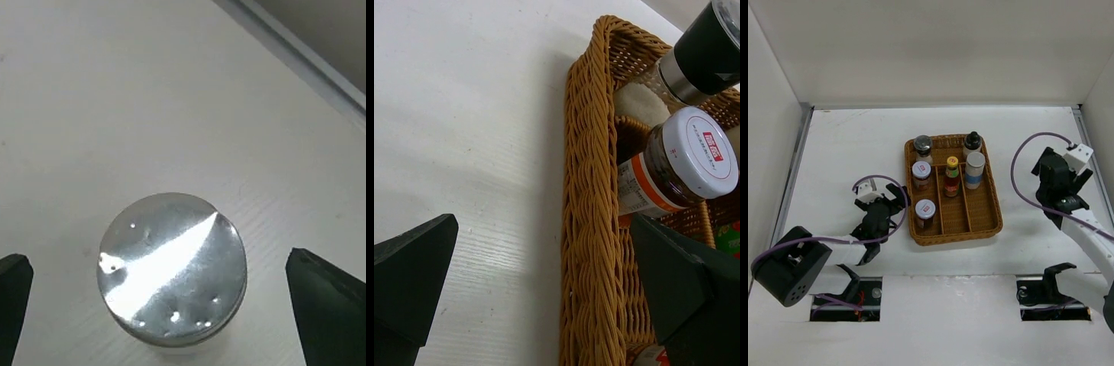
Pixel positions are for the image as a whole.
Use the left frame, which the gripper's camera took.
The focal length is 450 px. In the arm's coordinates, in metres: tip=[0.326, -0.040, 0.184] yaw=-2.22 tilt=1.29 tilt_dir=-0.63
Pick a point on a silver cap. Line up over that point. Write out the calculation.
Silver cap: pixel (172, 269)
Where the gripper would land: (164, 278)
Gap right in the image ≈ 0.003 m
Gap up in the image ≈ 0.003 m
Image right, in the arm's axes = (cos(yaw), sin(yaw)) = (cos(-2.22), sin(-2.22)) = (-0.605, -0.797)
Image up, in the arm's axes = (-sin(yaw), cos(yaw)) = (0.797, -0.605)
Move = gap right × image right + gap up × image up = 0.003 × (-0.605, -0.797) + 0.003 × (0.797, -0.605) = (0.001, -0.004) m
Goal = tip + move = (0.326, -0.040) + (0.001, -0.004) = (0.327, -0.044) m
Length of the move = √(0.001² + (-0.004)²) = 0.004 m
Lined up before the move (within 0.02 m)? 0.004 < 0.02, so yes
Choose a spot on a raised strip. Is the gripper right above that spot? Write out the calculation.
Raised strip: pixel (353, 96)
Where the gripper would land: (164, 278)
Gap right in the image ≈ 0.141 m
Gap up in the image ≈ 0.186 m
Image right, in the arm's axes = (cos(yaw), sin(yaw)) = (cos(-2.22), sin(-2.22)) = (-0.605, -0.797)
Image up, in the arm's axes = (-sin(yaw), cos(yaw)) = (0.797, -0.605)
Move = gap right × image right + gap up × image up = 0.141 × (-0.605, -0.797) + 0.186 × (0.797, -0.605) = (0.063, -0.225) m
Goal = tip + move = (0.326, -0.040) + (0.063, -0.225) = (0.389, -0.265) m
Length of the move = √(0.063² + (-0.225)²) = 0.234 m
Lined up (within 0.02 m)? 0.234 ≥ 0.02, so no
